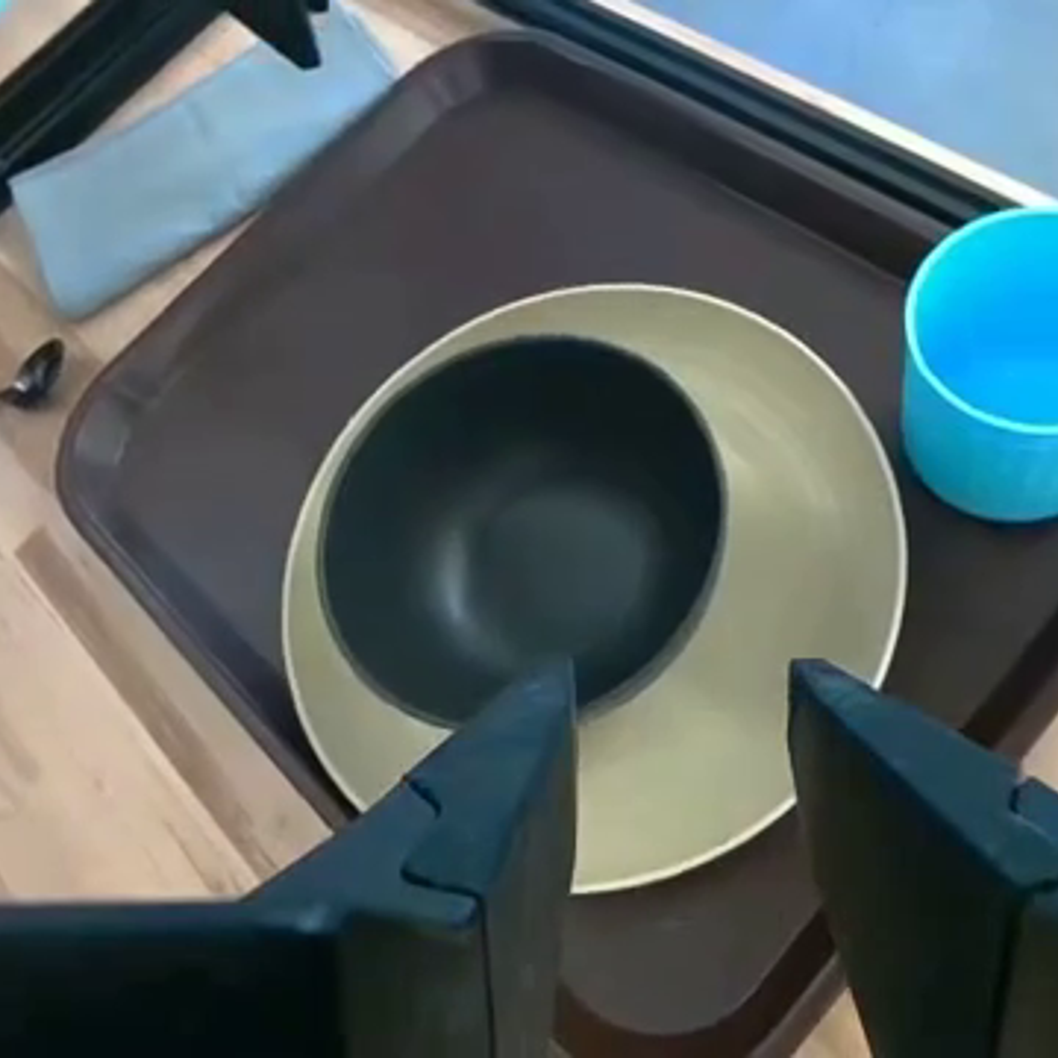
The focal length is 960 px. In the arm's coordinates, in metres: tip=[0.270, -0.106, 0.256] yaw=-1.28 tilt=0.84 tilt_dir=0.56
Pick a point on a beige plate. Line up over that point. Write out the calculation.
Beige plate: pixel (683, 750)
Spot straight below the gripper: (855, 890)
Gap right in the image ≈ -0.058 m
Gap up in the image ≈ 0.051 m
Image right, in the arm's axes = (cos(yaw), sin(yaw)) = (cos(-1.28), sin(-1.28)) = (0.287, -0.958)
Image up, in the arm's axes = (-sin(yaw), cos(yaw)) = (0.958, 0.287)
Move = gap right × image right + gap up × image up = -0.058 × (0.287, -0.958) + 0.051 × (0.958, 0.287) = (0.032, 0.070) m
Target = tip + move = (0.270, -0.106) + (0.032, 0.070) = (0.302, -0.036) m
Length of the move = √(0.032² + 0.070²) = 0.077 m
Already lined up (within 0.02 m)? 0.077 ≥ 0.02, so no
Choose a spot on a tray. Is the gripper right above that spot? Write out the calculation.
Tray: pixel (533, 174)
Spot straight below the gripper: (855, 890)
Gap right in the image ≈ -0.125 m
Gap up in the image ≈ 0.356 m
Image right, in the arm's axes = (cos(yaw), sin(yaw)) = (cos(-1.28), sin(-1.28)) = (0.287, -0.958)
Image up, in the arm's axes = (-sin(yaw), cos(yaw)) = (0.958, 0.287)
Move = gap right × image right + gap up × image up = -0.125 × (0.287, -0.958) + 0.356 × (0.958, 0.287) = (0.305, 0.222) m
Target = tip + move = (0.270, -0.106) + (0.305, 0.222) = (0.575, 0.116) m
Length of the move = √(0.305² + 0.222²) = 0.377 m
Lined up (within 0.02 m)? 0.377 ≥ 0.02, so no
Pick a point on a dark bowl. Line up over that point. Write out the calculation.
Dark bowl: pixel (524, 504)
Spot straight below the gripper: (855, 890)
Gap right in the image ≈ -0.114 m
Gap up in the image ≈ 0.149 m
Image right, in the arm's axes = (cos(yaw), sin(yaw)) = (cos(-1.28), sin(-1.28)) = (0.287, -0.958)
Image up, in the arm's axes = (-sin(yaw), cos(yaw)) = (0.958, 0.287)
Move = gap right × image right + gap up × image up = -0.114 × (0.287, -0.958) + 0.149 × (0.958, 0.287) = (0.110, 0.152) m
Target = tip + move = (0.270, -0.106) + (0.110, 0.152) = (0.380, 0.046) m
Length of the move = √(0.110² + 0.152²) = 0.188 m
Already lined up (within 0.02 m)? 0.188 ≥ 0.02, so no
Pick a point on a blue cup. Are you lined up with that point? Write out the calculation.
Blue cup: pixel (1053, 339)
Spot straight below the gripper: (855, 890)
Gap right in the image ≈ 0.097 m
Gap up in the image ≈ 0.191 m
Image right, in the arm's axes = (cos(yaw), sin(yaw)) = (cos(-1.28), sin(-1.28)) = (0.287, -0.958)
Image up, in the arm's axes = (-sin(yaw), cos(yaw)) = (0.958, 0.287)
Move = gap right × image right + gap up × image up = 0.097 × (0.287, -0.958) + 0.191 × (0.958, 0.287) = (0.211, -0.038) m
Target = tip + move = (0.270, -0.106) + (0.211, -0.038) = (0.481, -0.144) m
Length of the move = √(0.211² + (-0.038)²) = 0.214 m
Lined up (within 0.02 m)? 0.214 ≥ 0.02, so no
